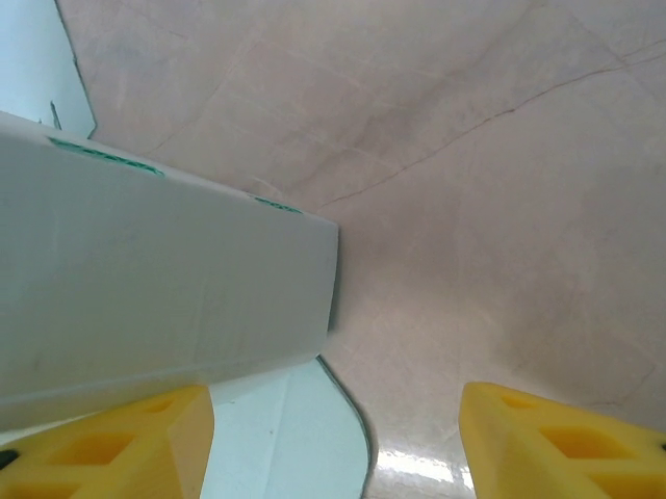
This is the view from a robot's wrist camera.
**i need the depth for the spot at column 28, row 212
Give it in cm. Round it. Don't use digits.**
Six centimetres

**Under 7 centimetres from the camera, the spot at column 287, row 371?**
No

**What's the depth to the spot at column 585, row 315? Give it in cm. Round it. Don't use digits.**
Nine centimetres

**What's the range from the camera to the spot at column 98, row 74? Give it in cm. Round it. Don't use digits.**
Twenty-two centimetres

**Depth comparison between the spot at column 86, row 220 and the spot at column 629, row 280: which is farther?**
The spot at column 629, row 280

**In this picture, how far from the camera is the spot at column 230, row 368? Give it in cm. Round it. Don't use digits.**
Ten centimetres

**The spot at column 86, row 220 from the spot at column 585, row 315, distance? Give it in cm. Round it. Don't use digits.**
Ten centimetres

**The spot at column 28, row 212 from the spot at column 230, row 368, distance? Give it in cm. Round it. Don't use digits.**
Five centimetres

